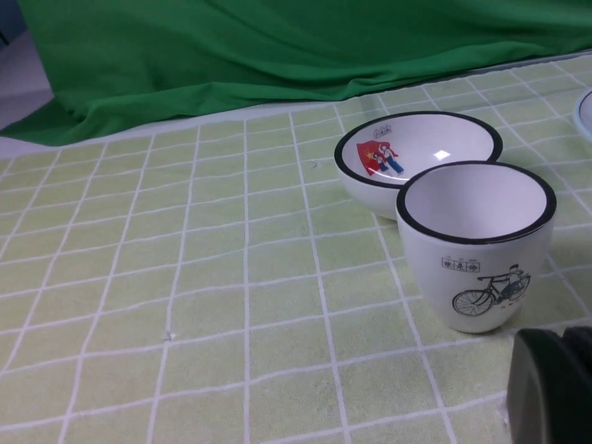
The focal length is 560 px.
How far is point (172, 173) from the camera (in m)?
0.513
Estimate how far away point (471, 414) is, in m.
0.265
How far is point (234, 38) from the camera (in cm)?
59.7
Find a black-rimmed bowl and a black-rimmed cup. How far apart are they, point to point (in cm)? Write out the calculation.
Black-rimmed bowl: pixel (418, 148), depth ~ 42.8 cm
Black-rimmed cup: pixel (476, 247), depth ~ 24.9 cm
Offset across the image ~ 7.0 cm
Depth offset = 42.8 - 24.9 = 17.9 cm
Distance = sqrt(offset across the image**2 + depth offset**2) = sqrt(7.0**2 + 17.9**2) = 19.2 cm
